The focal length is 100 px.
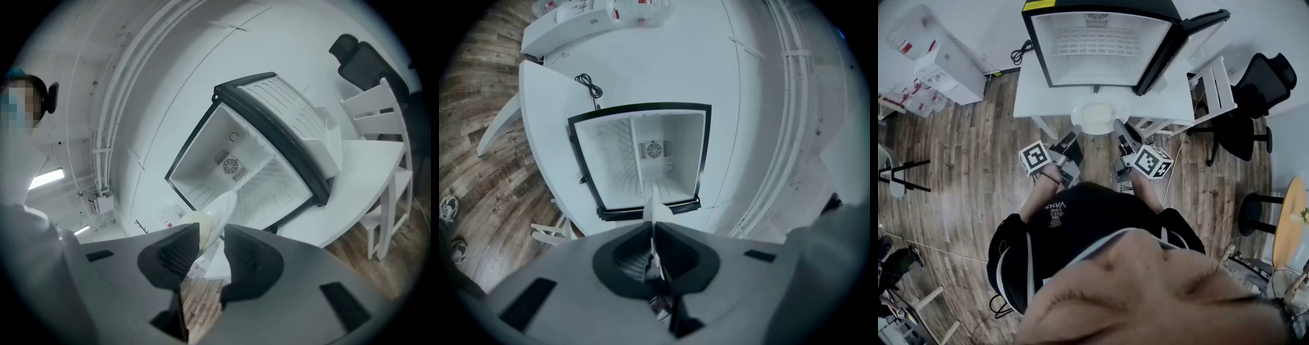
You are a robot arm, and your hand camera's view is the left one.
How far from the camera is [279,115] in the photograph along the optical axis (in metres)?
0.218

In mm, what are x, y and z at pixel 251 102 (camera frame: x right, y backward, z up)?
(96, -221, 179)

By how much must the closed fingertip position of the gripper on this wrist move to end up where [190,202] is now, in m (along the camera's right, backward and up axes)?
(-0.092, -0.316, -0.074)

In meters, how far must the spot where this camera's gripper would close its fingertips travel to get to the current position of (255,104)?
0.279

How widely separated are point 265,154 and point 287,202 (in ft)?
0.776

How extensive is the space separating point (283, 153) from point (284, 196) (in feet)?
0.670

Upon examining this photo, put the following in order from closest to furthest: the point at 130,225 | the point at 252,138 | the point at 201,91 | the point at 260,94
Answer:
1. the point at 260,94
2. the point at 252,138
3. the point at 201,91
4. the point at 130,225

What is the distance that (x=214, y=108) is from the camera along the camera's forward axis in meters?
0.298

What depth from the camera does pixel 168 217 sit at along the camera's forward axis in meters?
1.286

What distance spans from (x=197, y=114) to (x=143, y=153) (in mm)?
1086

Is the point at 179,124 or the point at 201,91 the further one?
the point at 179,124

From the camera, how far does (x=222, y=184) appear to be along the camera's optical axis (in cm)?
57.6

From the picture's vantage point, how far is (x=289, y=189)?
35.6cm

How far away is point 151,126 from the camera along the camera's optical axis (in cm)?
127.1

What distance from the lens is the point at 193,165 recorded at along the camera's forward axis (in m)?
0.519

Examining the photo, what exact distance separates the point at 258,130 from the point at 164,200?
166.3cm

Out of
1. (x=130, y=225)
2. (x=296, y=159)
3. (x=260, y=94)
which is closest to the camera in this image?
(x=296, y=159)

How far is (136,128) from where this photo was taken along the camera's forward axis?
1384mm

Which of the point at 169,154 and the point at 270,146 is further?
the point at 169,154

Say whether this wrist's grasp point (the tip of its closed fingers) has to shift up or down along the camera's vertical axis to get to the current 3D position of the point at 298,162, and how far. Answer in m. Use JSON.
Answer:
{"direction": "up", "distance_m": 0.082}

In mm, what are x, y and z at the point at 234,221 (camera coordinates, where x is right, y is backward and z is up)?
(130, -578, -298)

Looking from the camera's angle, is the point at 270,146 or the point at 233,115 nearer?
the point at 270,146

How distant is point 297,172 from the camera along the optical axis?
0.252 meters

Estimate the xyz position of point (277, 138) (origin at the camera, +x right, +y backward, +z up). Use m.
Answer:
(0.163, -0.226, 0.087)

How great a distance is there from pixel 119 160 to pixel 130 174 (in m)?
0.556

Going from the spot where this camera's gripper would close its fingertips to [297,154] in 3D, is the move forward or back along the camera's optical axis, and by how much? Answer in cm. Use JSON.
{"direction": "forward", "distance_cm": 10.7}

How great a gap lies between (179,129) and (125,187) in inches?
80.69
